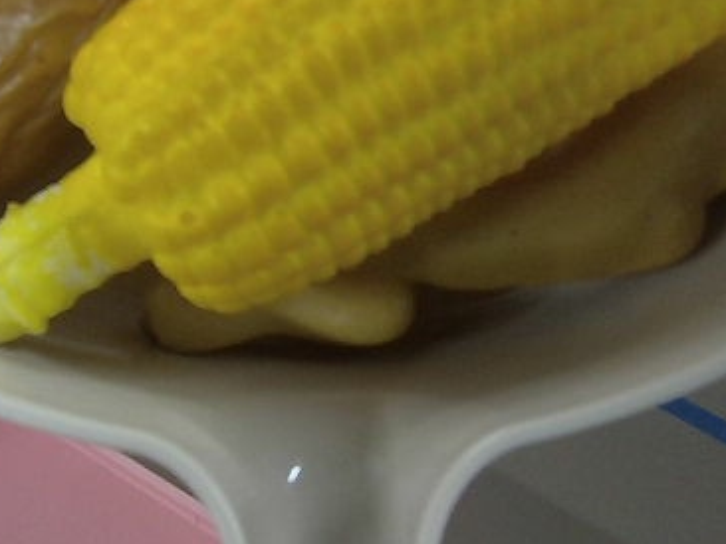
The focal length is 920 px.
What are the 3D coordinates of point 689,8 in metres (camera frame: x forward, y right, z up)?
(0.125, 0.042, 0.034)

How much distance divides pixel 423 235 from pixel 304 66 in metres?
0.04

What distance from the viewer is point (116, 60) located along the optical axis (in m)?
0.12

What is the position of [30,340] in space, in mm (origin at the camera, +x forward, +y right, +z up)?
(143, -53, -11)

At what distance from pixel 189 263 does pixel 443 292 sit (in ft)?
0.19

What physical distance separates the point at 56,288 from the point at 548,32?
76 millimetres

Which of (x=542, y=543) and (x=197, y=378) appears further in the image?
(x=542, y=543)

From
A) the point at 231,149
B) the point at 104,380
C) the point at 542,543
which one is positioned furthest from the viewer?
the point at 542,543

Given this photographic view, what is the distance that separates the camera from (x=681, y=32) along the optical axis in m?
0.13

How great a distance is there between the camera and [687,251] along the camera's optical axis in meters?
0.16

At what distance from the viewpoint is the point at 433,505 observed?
0.13m

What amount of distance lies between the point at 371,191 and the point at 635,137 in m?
0.05

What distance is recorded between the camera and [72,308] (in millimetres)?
150

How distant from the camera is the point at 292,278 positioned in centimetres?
12.5

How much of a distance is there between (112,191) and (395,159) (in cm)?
3.8

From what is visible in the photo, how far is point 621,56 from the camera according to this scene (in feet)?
0.41

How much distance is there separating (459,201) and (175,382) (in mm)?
52

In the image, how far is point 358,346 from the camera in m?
0.16

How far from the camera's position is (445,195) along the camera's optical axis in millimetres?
128

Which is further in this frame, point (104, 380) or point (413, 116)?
point (104, 380)

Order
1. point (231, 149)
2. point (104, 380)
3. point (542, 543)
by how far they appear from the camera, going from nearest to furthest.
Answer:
point (231, 149)
point (104, 380)
point (542, 543)

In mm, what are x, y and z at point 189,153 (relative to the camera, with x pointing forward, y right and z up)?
(114, -22, 15)
